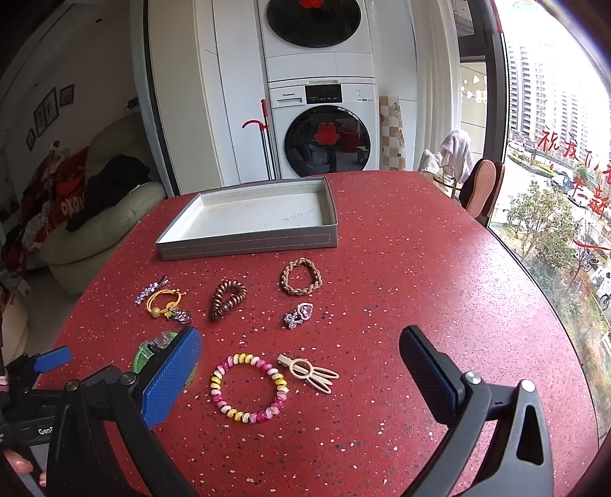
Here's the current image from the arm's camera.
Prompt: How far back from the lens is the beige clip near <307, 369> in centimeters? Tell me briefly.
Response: Estimated at 19.5 cm.

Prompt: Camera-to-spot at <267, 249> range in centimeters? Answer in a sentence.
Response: It's roughly 33.8 cm from the lens.

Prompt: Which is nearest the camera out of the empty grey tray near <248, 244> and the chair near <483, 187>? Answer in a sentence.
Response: The closer one is the empty grey tray.

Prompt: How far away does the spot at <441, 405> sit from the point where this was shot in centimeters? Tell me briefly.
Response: About 6.1 cm from the camera.

